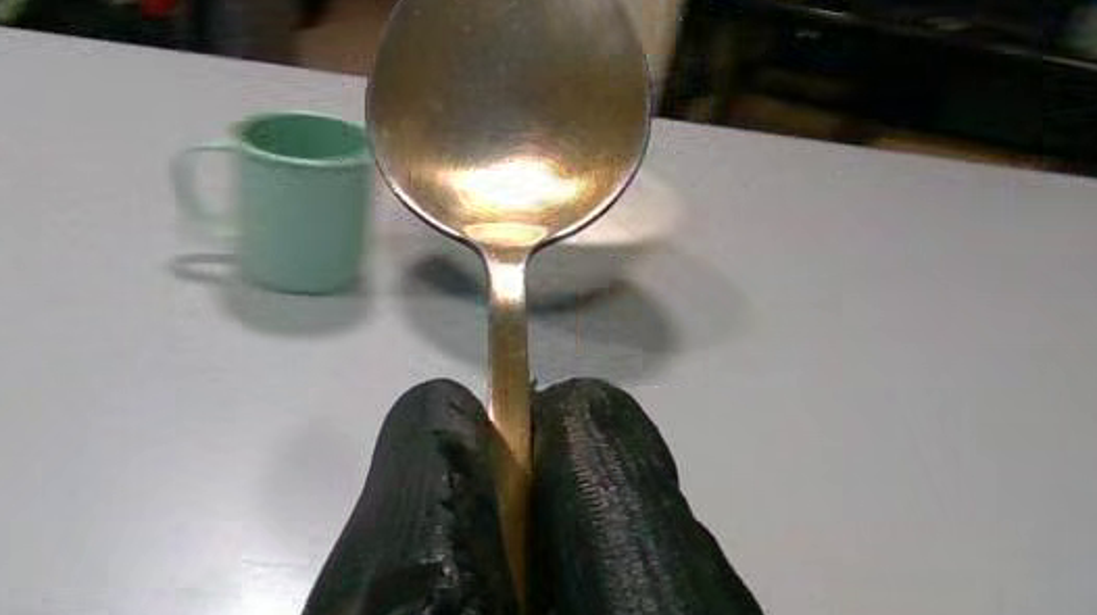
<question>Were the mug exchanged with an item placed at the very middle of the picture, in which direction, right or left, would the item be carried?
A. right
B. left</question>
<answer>B</answer>
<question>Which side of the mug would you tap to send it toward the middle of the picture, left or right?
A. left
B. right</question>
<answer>A</answer>
